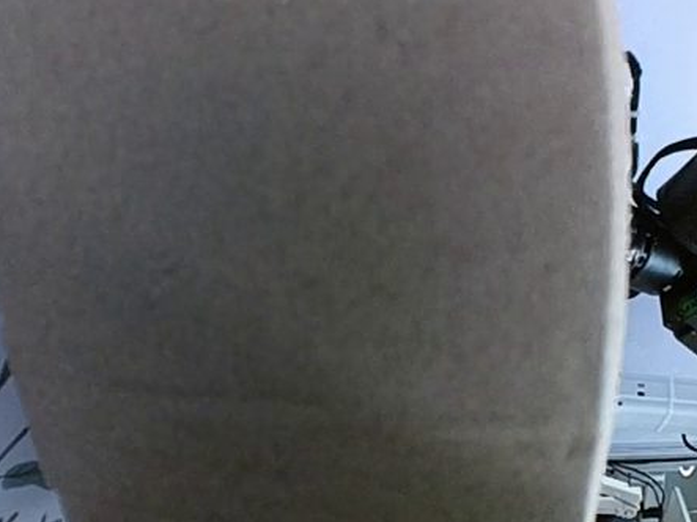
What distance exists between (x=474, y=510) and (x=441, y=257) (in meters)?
0.027

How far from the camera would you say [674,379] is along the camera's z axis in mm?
493

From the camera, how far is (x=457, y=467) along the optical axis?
0.160 ft

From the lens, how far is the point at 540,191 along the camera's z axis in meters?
0.043

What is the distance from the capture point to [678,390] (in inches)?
18.91

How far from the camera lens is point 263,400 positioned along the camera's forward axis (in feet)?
0.161

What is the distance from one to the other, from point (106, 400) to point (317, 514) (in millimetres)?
25

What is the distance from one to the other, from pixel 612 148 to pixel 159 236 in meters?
0.041

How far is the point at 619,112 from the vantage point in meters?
0.041

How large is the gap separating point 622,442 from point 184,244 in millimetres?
570

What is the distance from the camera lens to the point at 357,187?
0.145 ft

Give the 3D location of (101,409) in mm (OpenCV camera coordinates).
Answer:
(-26, 16, 50)

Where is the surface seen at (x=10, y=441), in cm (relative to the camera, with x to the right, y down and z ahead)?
(-9.9, 5.5, 13.1)

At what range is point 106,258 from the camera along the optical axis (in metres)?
0.047

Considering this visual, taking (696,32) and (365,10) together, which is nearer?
(365,10)

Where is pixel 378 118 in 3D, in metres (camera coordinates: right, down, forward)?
(0.002, -0.012, 0.043)

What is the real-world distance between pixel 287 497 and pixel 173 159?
3.5cm

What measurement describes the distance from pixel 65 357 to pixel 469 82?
1.85 inches

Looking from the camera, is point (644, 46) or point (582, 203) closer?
point (582, 203)

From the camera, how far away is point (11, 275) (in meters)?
0.048
